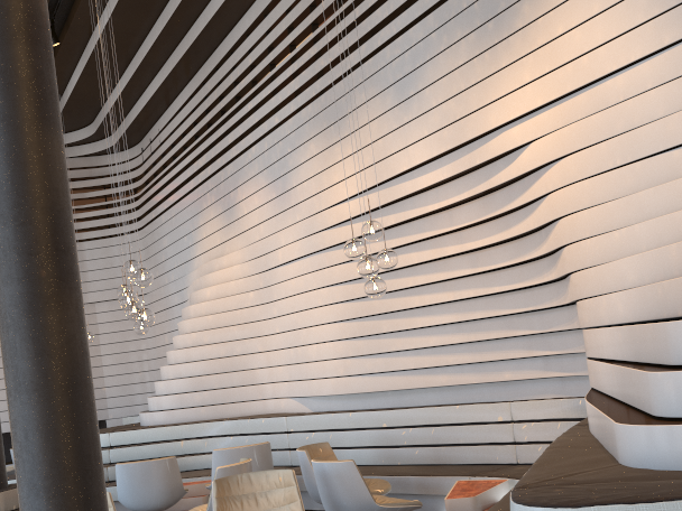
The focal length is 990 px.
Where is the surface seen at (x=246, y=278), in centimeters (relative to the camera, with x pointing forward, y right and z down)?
(1151, -111, 27)

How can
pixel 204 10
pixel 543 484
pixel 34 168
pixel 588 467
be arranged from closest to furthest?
pixel 543 484 → pixel 588 467 → pixel 34 168 → pixel 204 10

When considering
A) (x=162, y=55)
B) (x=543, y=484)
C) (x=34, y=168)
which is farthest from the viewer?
(x=162, y=55)

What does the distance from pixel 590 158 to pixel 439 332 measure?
291 cm

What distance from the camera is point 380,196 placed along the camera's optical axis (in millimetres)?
8604

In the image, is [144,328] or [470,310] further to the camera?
[144,328]

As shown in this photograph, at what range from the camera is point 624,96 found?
584cm

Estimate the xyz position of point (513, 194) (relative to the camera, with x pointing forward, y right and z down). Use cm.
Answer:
(712, 121, -42)

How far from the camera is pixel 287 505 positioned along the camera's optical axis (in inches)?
253

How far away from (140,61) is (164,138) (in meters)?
2.16

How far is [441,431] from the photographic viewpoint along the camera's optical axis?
347 inches

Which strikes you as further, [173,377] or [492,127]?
[173,377]

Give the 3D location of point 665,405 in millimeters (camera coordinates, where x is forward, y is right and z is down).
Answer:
(3715, 1199, 557)

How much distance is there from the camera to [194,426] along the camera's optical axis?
36.7 ft

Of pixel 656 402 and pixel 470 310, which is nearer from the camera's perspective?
pixel 656 402

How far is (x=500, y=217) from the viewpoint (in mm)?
7477

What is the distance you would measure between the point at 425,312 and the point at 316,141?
2.08 meters

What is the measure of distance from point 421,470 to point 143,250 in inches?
338

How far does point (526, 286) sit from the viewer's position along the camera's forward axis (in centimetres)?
754

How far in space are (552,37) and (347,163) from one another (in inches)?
119

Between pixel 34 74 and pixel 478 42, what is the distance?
3.69 meters

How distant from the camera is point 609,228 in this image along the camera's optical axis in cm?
591

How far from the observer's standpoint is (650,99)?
5.63m
